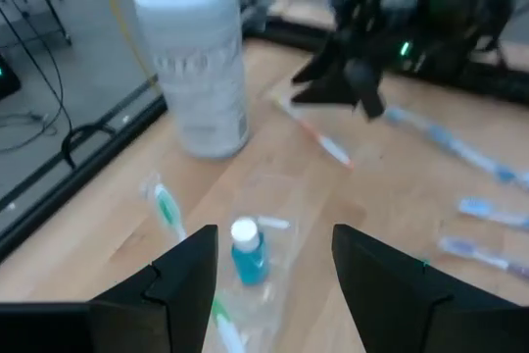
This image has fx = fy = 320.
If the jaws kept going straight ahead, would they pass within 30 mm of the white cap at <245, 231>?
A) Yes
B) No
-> B)
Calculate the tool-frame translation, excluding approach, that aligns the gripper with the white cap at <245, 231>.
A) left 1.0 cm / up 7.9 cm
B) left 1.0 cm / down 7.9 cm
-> B)
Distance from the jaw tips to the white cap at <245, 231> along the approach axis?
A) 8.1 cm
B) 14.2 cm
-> B)
